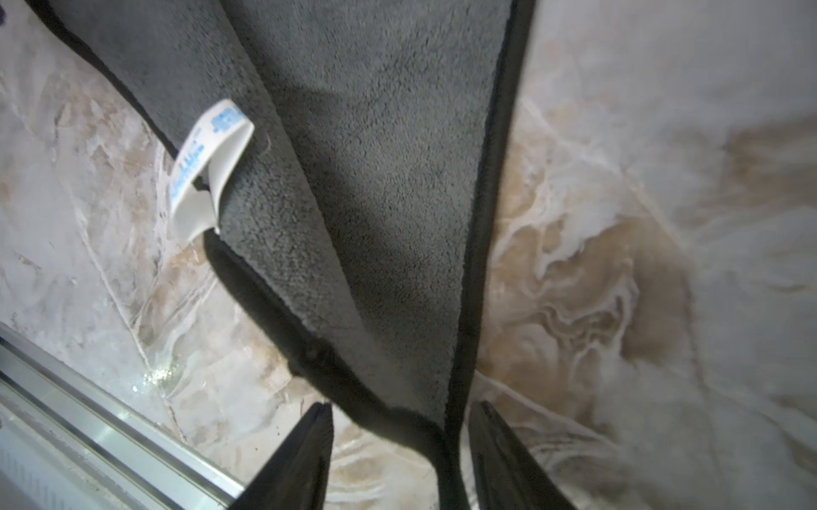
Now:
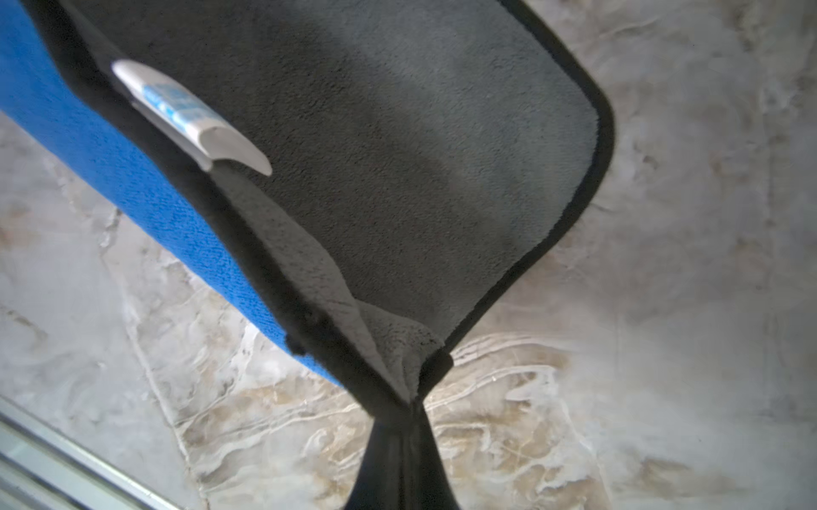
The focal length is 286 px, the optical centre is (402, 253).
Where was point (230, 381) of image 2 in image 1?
[158, 255]
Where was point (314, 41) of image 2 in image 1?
out of view
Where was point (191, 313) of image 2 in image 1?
[117, 193]
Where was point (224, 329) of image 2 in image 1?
[142, 198]
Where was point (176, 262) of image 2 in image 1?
[97, 145]
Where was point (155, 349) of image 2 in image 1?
[102, 246]
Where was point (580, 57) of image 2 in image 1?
out of view
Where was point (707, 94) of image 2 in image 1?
out of view
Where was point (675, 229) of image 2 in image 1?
out of view
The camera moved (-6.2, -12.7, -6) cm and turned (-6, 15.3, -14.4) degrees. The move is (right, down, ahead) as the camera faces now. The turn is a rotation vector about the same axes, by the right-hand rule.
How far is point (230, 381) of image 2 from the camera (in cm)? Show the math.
Same point in image 1: (158, 255)
Lens distortion: small
With the camera's turn undone = (158, 255) rotated by (6, -15.3, 14.4) degrees = (-10, 125)
Parallax in y = 125 - 381 = -256 px
Pixels from centre = 125 - 253 = -128 px
Depth = (focal length · move down - pixels from centre · move ahead) / parallax = (286 · (-12.7) - (-128) · (-6)) / (-256) = (-3632.2 - 768) / (-256) = -4400.2 / (-256) = 17.2 cm
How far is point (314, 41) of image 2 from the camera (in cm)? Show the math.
Same point in image 1: out of view, so can't triangulate
Estimated depth ≈ 13.4 cm
